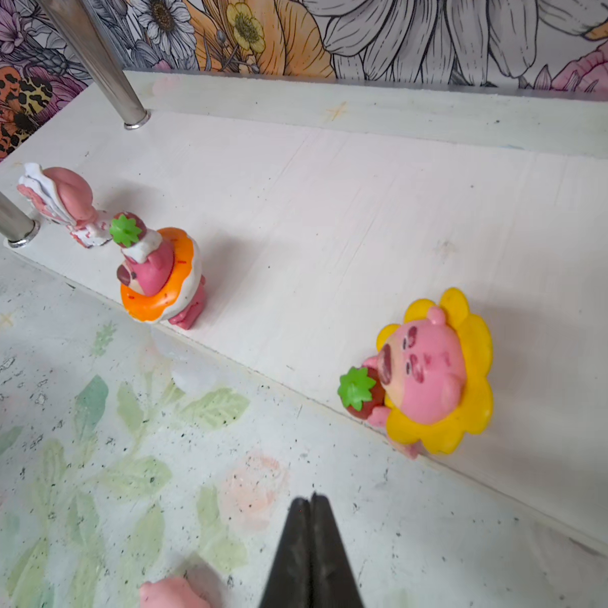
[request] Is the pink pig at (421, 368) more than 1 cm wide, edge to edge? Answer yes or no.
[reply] yes
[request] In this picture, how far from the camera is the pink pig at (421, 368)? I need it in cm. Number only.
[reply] 11.5
